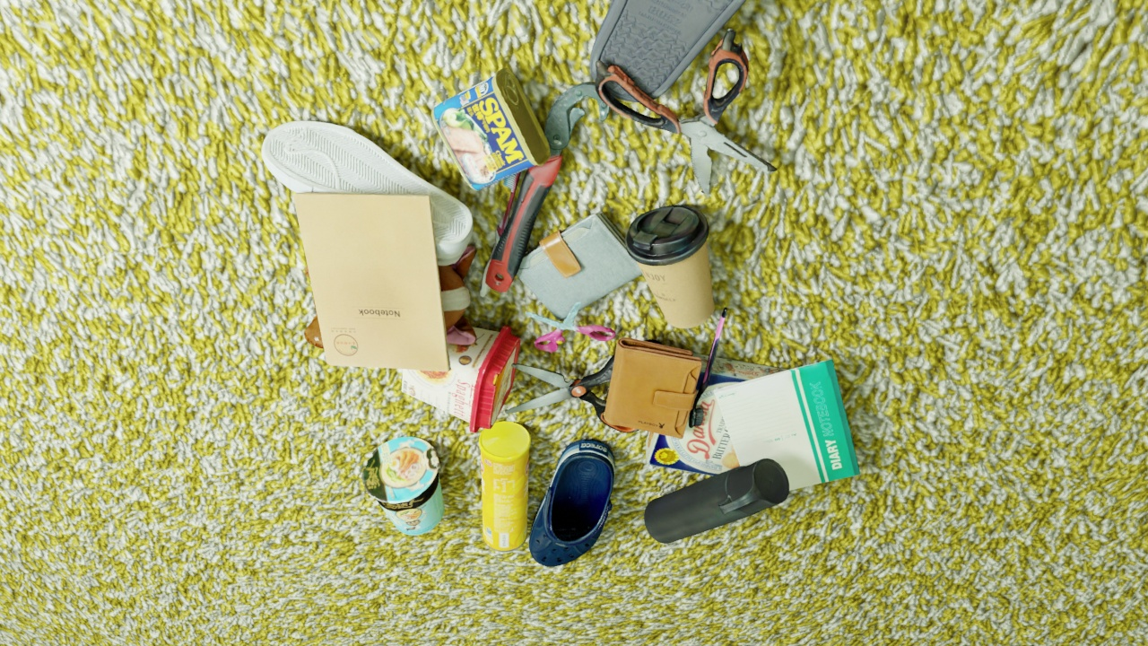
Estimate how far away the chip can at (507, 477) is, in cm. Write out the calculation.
Edge pixels: (504, 421), (504, 550)
Actual size across the view: about 18.8 cm
Size in pixels = 550 - 421 = 129 px
Focal length: about 820 px
Depth = focal length * actual size / size in pixels = 820 * 18.8 / 129 = 119.5 cm
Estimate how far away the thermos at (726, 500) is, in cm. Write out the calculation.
Edge pixels: (645, 526), (787, 475)
Actual size across the view: about 20.4 cm
Size in pixels = sqrt((787 - 645)^2 + (526 - 475)^2) = 151 px
Depth = focal length * actual size / size in pixels = 820 * 20.4 / 151 = 110.8 cm
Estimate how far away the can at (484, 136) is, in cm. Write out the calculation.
Edge pixels: (469, 87), (513, 175)
Actual size across the view: about 10.1 cm
Size in pixels = sqrt((513 - 469)^2 + (175 - 87)^2) = 98 px
Depth = focal length * actual size / size in pixels = 820 * 10.1 / 98 = 84.5 cm
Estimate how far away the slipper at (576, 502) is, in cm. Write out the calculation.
Edge pixels: (602, 441), (551, 565)
Actual size across the view: about 19.7 cm
Size in pixels = sqrt((602 - 551)^2 + (565 - 441)^2) = 134 px
Depth = focal length * actual size / size in pixels = 820 * 19.7 / 134 = 120.6 cm
